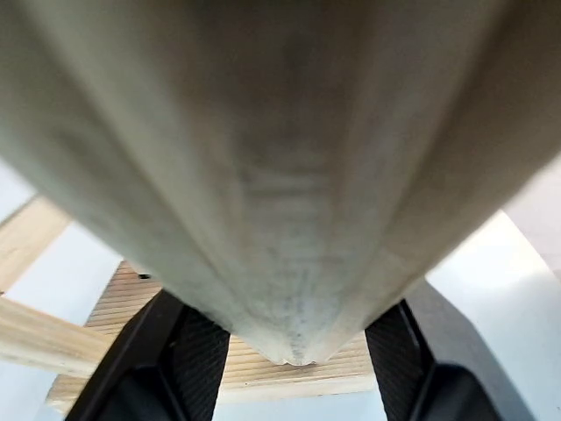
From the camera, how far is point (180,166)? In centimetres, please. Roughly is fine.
approx. 4 cm
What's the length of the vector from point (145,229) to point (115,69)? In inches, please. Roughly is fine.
approx. 1 in
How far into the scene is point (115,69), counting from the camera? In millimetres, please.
approx. 31 mm
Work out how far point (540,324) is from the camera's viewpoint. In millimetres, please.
approx. 216 mm
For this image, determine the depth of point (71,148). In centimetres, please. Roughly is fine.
approx. 4 cm
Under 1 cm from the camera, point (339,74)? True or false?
false
